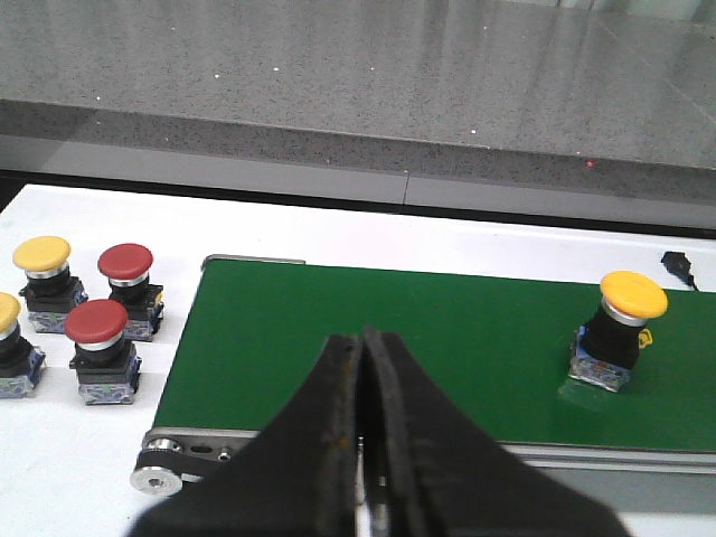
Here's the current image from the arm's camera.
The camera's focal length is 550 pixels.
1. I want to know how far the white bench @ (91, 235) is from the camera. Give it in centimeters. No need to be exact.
54 centimeters
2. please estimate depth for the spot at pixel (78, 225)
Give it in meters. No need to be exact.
0.55 meters
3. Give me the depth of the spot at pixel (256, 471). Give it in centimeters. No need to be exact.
7 centimeters
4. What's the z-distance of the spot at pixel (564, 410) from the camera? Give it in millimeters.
346 millimeters
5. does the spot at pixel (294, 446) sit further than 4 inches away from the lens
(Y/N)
N
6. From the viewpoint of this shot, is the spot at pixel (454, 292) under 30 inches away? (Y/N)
Y
